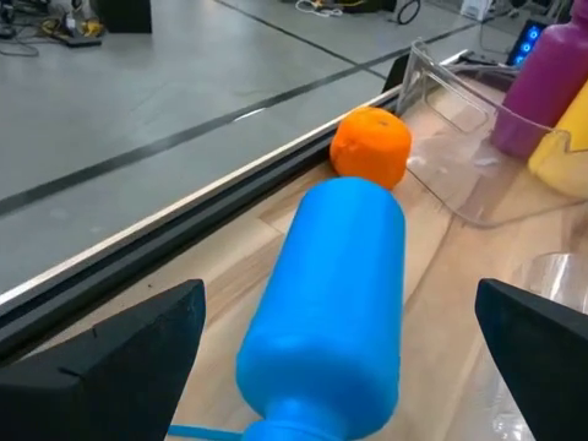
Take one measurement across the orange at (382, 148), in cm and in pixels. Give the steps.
Physical span ~ 6.8 cm
Edges: (335, 134), (408, 156)
Span in pixels = sqrt((408 - 335)**2 + (156 - 134)**2) = 76 px
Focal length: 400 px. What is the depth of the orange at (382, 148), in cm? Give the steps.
Depth = focal length * physical span / span in pixels = 400 * 6.8 / 76 = 35.8 cm
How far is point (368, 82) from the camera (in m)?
2.646
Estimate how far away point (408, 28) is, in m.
3.645
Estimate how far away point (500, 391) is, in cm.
23.6
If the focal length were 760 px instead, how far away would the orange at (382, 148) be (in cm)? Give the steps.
Depth = focal length * physical span / span in pixels = 760 * 6.8 / 76 = 68.0 cm
